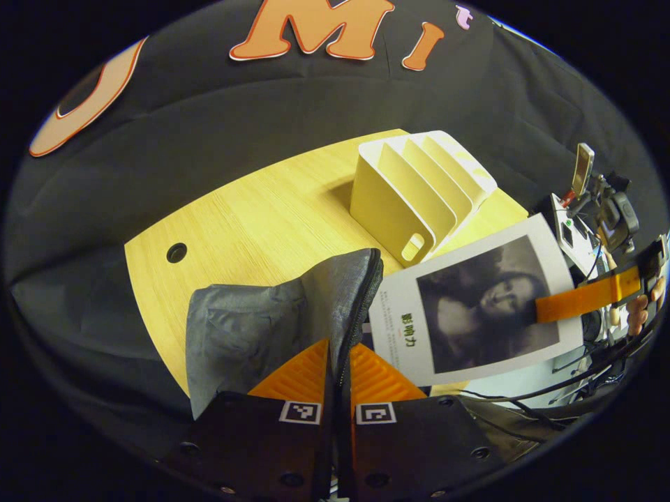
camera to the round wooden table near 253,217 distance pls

19.1 inches, roughly.

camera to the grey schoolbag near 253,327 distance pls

12.4 inches, roughly.

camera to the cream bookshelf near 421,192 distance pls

15.6 inches, roughly.

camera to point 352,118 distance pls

23.3 inches, roughly.

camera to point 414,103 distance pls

23.0 inches, roughly.

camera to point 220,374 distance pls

10.3 inches, roughly.

